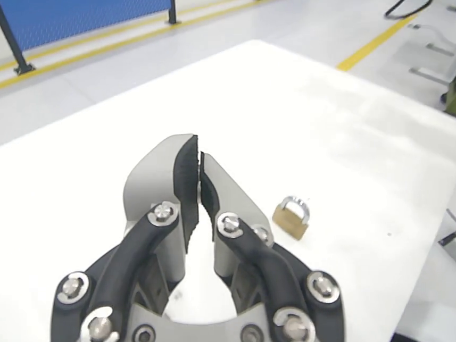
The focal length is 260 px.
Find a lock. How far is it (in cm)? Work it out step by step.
Position in the image: (295, 223)
Opposite edges: (279, 204), (307, 226)
Span in the image = √((307 - 279)² + (226 - 204)²) = 36 px
Physical span ≈ 4.2 cm
Depth = focal length × physical span / span in the image = 260 × 4.2 / 36 = 30.3 cm
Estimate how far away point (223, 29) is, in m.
2.405
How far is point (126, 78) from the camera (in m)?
1.763
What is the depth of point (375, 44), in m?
2.393
